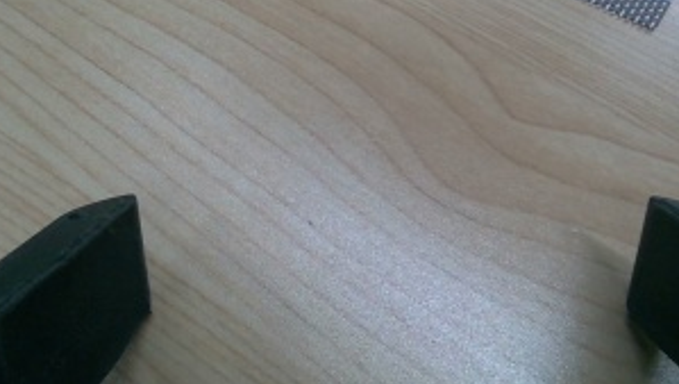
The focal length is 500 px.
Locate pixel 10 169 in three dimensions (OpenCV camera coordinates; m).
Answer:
(-0.073, -0.005, 0.110)

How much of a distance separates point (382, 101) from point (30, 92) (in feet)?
0.279

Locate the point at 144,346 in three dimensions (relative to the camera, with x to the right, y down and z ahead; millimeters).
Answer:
(-37, 29, 93)

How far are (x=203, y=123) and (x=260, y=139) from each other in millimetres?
14

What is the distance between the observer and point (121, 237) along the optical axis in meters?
0.075

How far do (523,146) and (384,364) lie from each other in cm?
5.7

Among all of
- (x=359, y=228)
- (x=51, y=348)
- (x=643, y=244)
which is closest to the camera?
(x=51, y=348)

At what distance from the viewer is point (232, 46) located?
0.124 metres

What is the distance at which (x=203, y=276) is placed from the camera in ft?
0.324

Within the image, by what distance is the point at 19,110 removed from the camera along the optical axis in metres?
0.116

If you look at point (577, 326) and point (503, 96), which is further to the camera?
point (503, 96)

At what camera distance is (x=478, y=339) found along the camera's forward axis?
94mm

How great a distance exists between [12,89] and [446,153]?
0.344 feet

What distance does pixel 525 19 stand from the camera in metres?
0.128

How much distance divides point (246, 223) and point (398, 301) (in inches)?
1.37

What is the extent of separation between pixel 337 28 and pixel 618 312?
91 millimetres

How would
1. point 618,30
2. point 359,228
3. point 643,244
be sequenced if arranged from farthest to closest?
point 618,30 > point 359,228 > point 643,244

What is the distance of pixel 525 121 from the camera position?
114 millimetres

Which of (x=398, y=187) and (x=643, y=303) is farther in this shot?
(x=398, y=187)

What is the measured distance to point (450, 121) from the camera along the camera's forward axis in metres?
0.114

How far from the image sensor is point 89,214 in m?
0.074

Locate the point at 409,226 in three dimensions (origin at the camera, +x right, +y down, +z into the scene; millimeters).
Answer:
(15, 7, 103)

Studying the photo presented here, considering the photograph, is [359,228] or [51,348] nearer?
[51,348]
